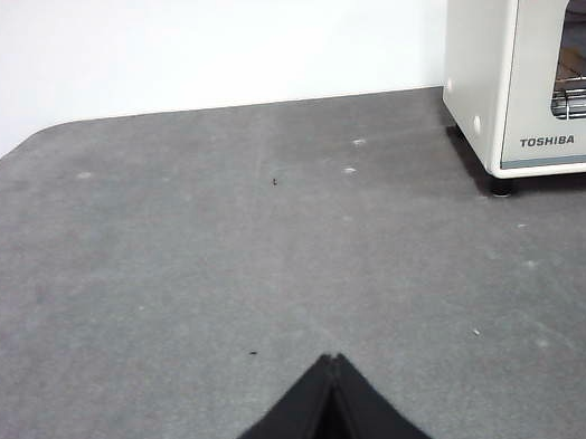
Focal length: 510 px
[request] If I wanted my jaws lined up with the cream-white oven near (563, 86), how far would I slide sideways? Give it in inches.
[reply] Right 6.6 in.
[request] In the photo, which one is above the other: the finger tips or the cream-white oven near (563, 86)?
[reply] The cream-white oven near (563, 86).
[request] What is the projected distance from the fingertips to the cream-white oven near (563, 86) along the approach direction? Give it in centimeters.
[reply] 28.9 cm.
